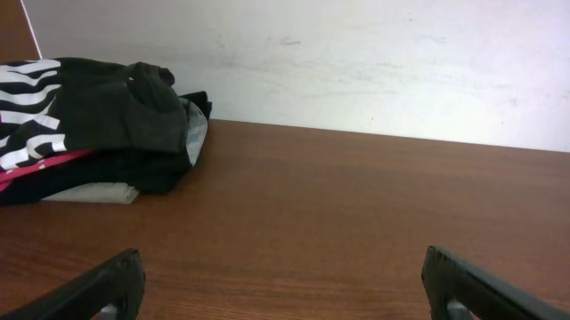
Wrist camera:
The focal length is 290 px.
the grey garment at [100, 192] camera distance: 14.3 inches
forward reach from fingertips to the black garment at [151, 170]: 10.0 inches
the black garment at [151, 170] lateral displacement relative to the gripper: 6.7 inches to the left
fingertip distance (the cloth at [82, 103]): 14.6 inches
the grey garment at [100, 192] offset from gripper (L/R): 9.3 inches to the left
